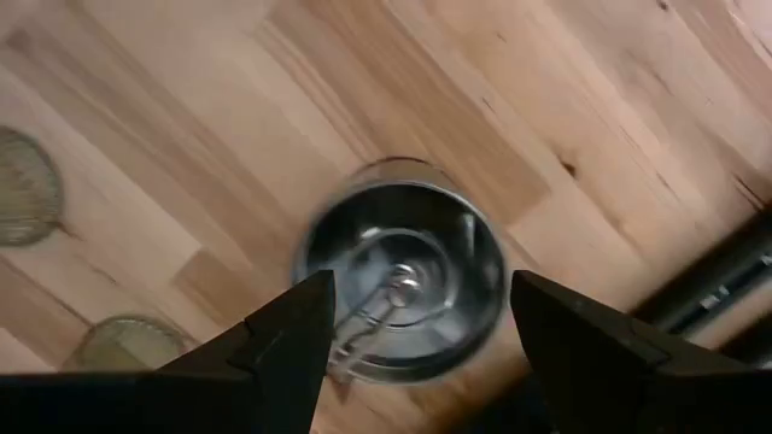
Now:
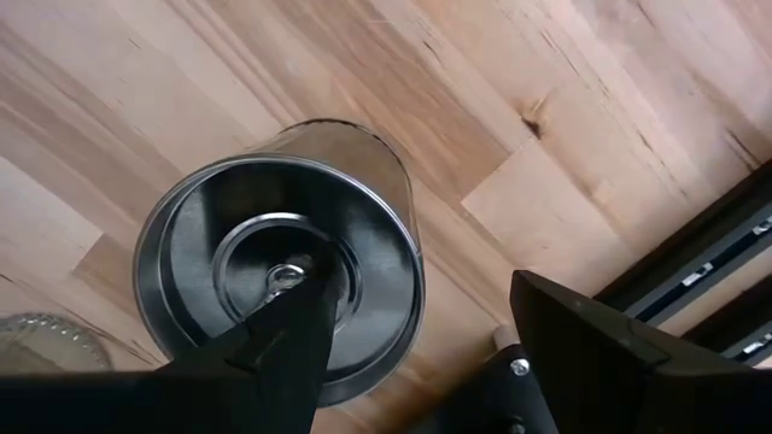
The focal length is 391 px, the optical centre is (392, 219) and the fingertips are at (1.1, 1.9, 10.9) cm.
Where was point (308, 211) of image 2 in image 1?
[421, 227]
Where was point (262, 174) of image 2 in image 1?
[391, 196]
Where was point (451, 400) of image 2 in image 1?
[490, 409]
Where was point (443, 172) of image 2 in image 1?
[493, 204]
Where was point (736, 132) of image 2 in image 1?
[741, 176]
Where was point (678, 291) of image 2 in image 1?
[698, 312]
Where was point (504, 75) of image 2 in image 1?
[546, 126]
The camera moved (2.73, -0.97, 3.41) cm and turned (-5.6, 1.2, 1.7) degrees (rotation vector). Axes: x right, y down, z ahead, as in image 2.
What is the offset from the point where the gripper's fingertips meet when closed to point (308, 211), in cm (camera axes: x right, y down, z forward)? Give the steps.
Same point in image 1: (421, 227)
Lens distortion: small
Without the rotation = (421, 227) rotated by (5.6, -1.2, -1.7) degrees = (413, 188)
Parallax in x = 413 - 308 = 105 px
Pixels from centre = 413 - 392 = 21 px
Depth = (focal length · move right - pixels from centre · move ahead) / parallax = (391 · 2.73 - 21 · 3.41) / 105 = (1067.43 - 71.61) / 105 = 995.82 / 105 = 9.5 cm
Right of the camera = (x - centre x) · depth / focal length = (308 - 392) · 9.5 / 391 = -2.0 cm
Down from the camera = (y - centre y) · depth / focal length = (211 - 219) · 9.5 / 391 = -0.2 cm
Offset = (right, down, depth) - fingertips = (-2.0, -0.2, 9.5) - (1.1, 1.9, 10.9) = (-3.1, -2.1, -1.4) cm
Would closing now pinch that exact spot? no
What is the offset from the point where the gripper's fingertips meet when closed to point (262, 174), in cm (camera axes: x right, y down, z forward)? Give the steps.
Same point in image 1: (391, 196)
Lens distortion: small
Without the rotation = (391, 196) rotated by (5.6, -1.2, -1.7) degrees = (381, 157)
Parallax in x = 381 - 262 = 119 px
Pixels from centre = 381 - 392 = -11 px
Depth = (focal length · move right - pixels from centre · move ahead) / parallax = (391 · 2.73 - (-11) · 3.41) / 119 = (1067.43 - (-37.51)) / 119 = 1104.94 / 119 = 9.3 cm
Right of the camera = (x - centre x) · depth / focal length = (262 - 392) · 9.3 / 391 = -3.1 cm
Down from the camera = (y - centre y) · depth / focal length = (174 - 219) · 9.3 / 391 = -1.1 cm
Offset = (right, down, depth) - fingertips = (-3.1, -1.1, 9.3) - (1.1, 1.9, 10.9) = (-4.2, -3.0, -1.6) cm
Would closing now pinch that exact spot? no
